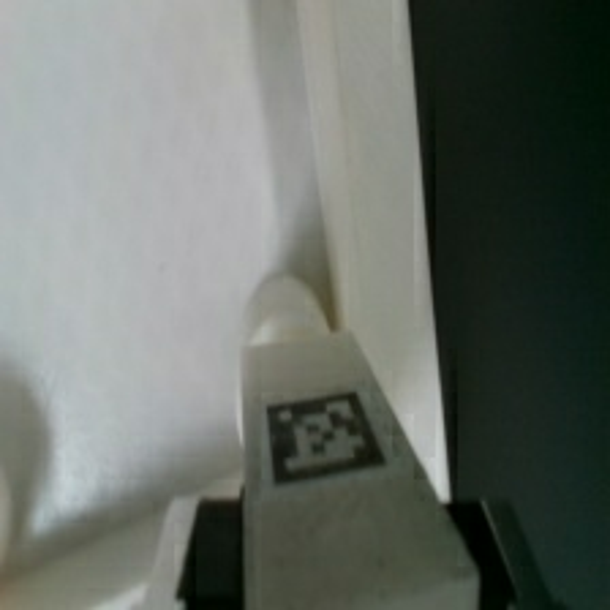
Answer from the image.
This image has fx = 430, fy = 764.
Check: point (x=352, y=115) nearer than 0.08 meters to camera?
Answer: No.
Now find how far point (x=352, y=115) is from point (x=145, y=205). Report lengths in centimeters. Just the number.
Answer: 7.0
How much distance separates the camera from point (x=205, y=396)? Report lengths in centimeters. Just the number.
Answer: 15.2
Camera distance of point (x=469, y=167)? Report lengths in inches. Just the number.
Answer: 6.1
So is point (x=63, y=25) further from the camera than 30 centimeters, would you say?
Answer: No.
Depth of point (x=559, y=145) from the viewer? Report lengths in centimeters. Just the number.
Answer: 15.8
